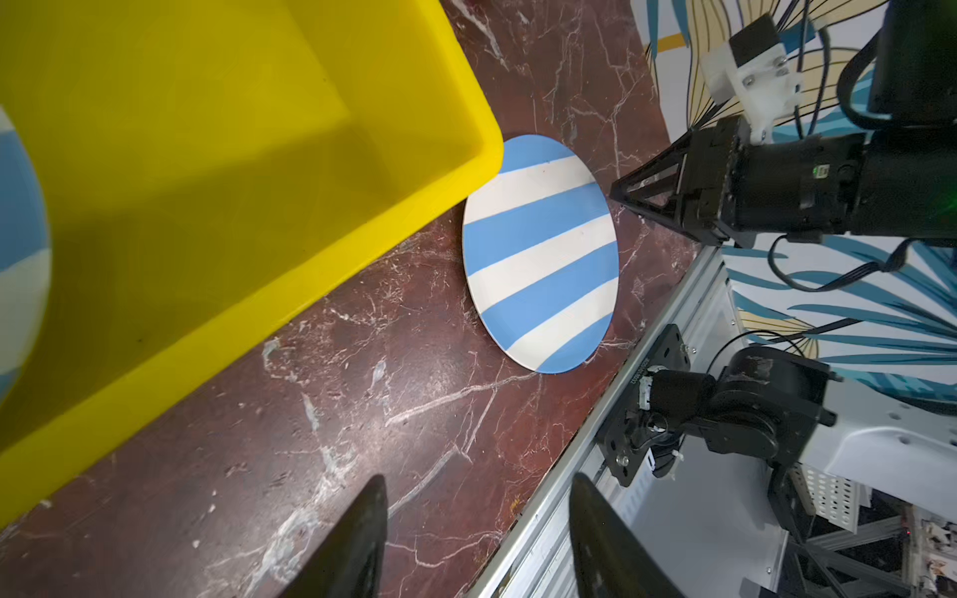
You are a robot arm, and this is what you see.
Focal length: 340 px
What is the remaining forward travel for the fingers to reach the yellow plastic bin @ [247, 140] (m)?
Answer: 0.137 meters.
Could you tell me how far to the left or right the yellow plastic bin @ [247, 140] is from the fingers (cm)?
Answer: 12.2 centimeters left.
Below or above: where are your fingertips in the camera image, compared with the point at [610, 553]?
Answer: Above.
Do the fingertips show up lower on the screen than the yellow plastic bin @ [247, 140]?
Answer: Yes.
